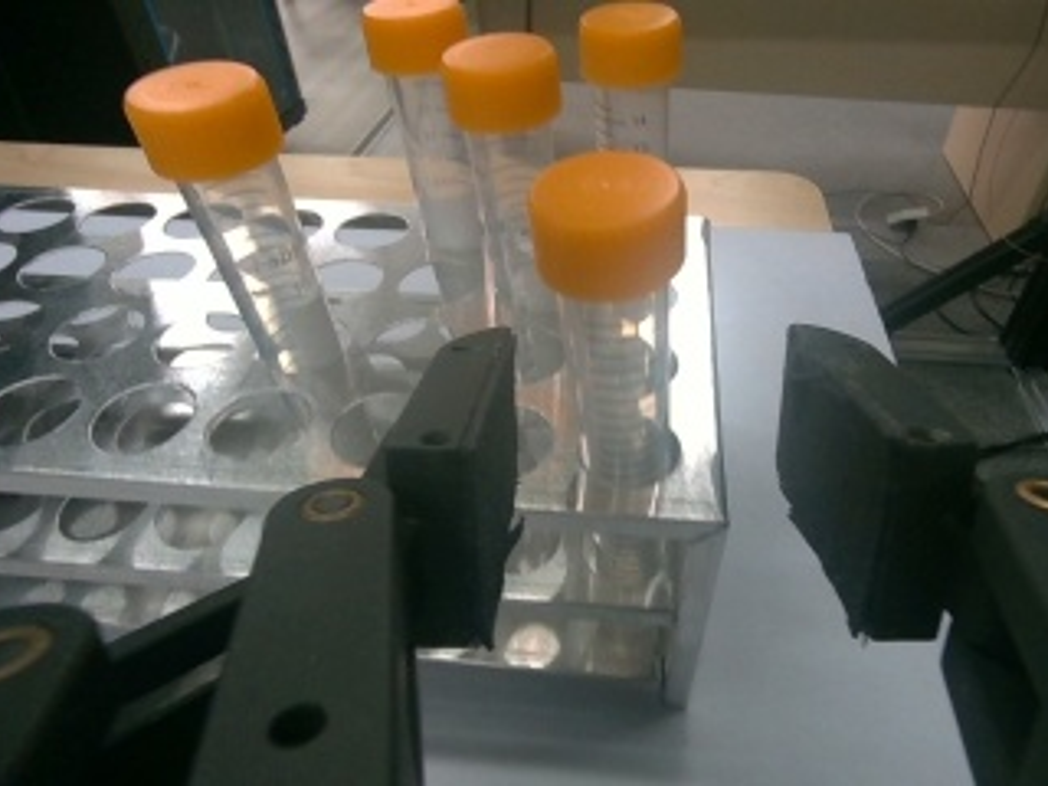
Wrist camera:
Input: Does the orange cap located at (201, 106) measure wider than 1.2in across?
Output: No
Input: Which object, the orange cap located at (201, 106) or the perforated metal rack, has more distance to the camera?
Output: The perforated metal rack
